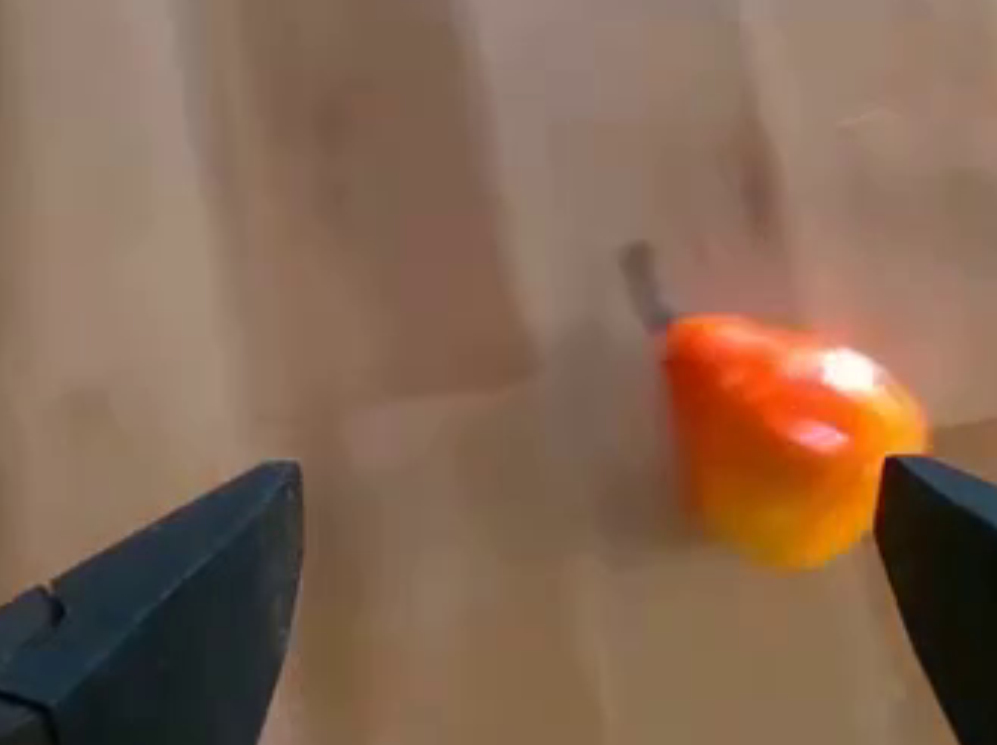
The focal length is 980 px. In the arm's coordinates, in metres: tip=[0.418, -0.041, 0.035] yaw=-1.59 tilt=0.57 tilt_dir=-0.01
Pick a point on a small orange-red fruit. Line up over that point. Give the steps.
Small orange-red fruit: at (786, 443)
Spot straight below the gripper: (588, 499)
Offset right in the picture ≈ 0.023 m
Offset up in the picture ≈ 0.006 m
Picture right, in the arm's axes = (cos(yaw), sin(yaw)) = (cos(-1.59), sin(-1.59)) = (-0.019, -1.000)
Picture up, in the arm's axes = (-sin(yaw), cos(yaw)) = (1.000, -0.019)
Move = offset right × picture right + offset up × picture up = 0.023 × (-0.019, -1.000) + 0.006 × (1.000, -0.019) = (0.006, -0.023) m
Goal = tip + move = (0.418, -0.041) + (0.006, -0.023) = (0.424, -0.064) m
Distance to move = √(0.006² + (-0.023)²) = 0.024 m
Already lined up (within 0.02 m)? 0.024 ≥ 0.02, so no
